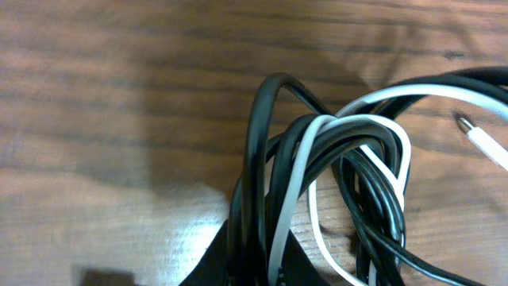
[request] From the tips of the fingers, how far forward along the approach axis is the white plug @ (484, 143), in centimeters?
[reply] 4.6 cm
[request] In the wrist-mounted camera's picture, how far above or below the tool's aim does the white plug @ (484, 143) appear, in centimeters?
[reply] up: 1.5 cm
[request] Quick one: lateral offset from the jaws to the white plug @ (484, 143), in centimeters?
[reply] right: 11.7 cm
